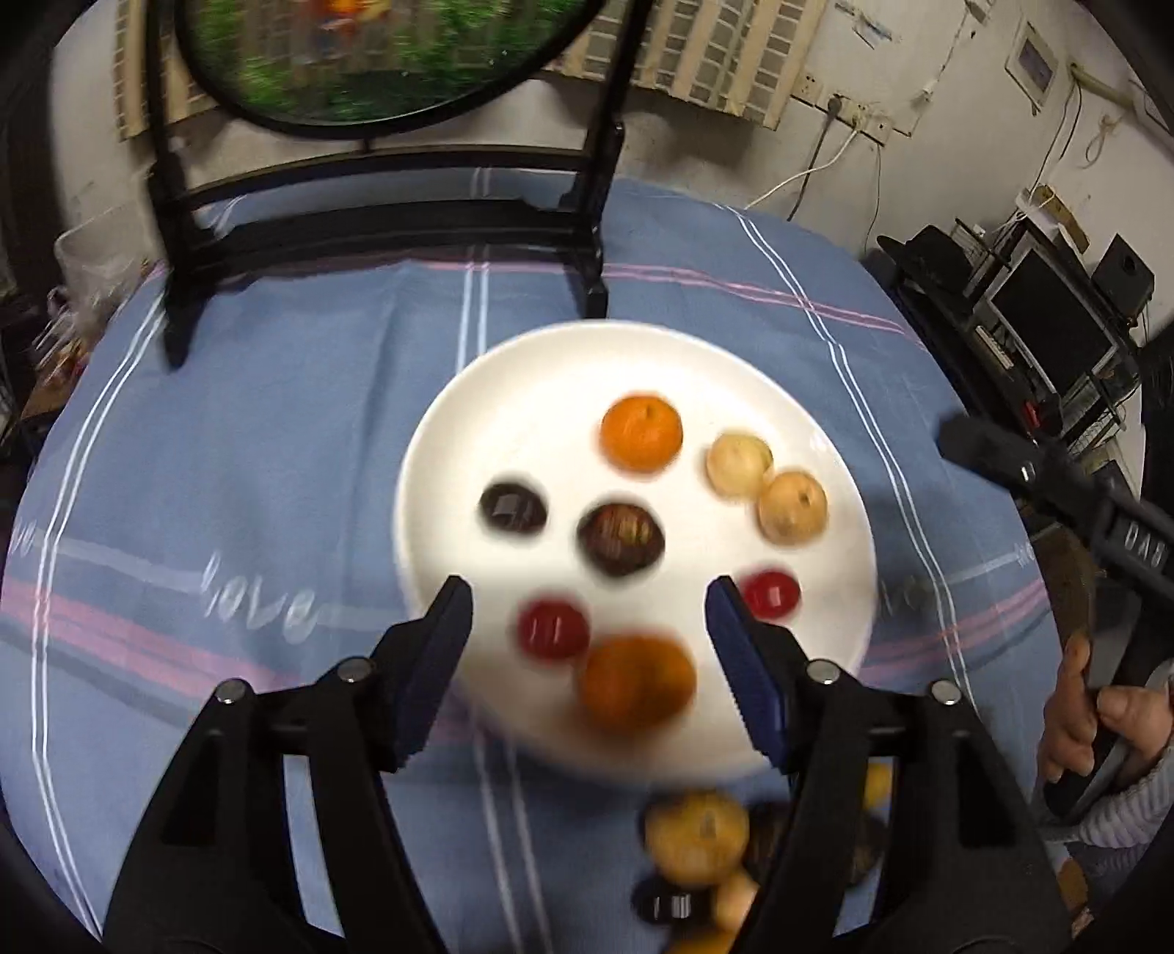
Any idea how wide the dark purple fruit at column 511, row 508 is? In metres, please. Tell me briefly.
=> Something like 0.031 metres.
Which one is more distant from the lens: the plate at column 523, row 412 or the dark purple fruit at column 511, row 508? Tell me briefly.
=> The plate is the farther one.
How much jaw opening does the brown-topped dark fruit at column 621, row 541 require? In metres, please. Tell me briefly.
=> Around 0.037 metres, I'd say.
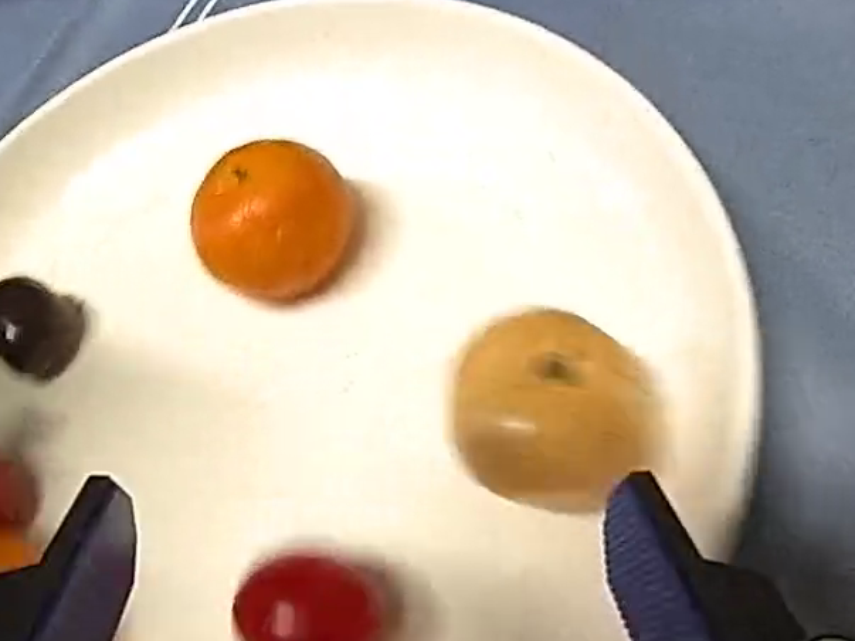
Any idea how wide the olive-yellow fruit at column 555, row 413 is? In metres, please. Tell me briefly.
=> Something like 0.044 metres.
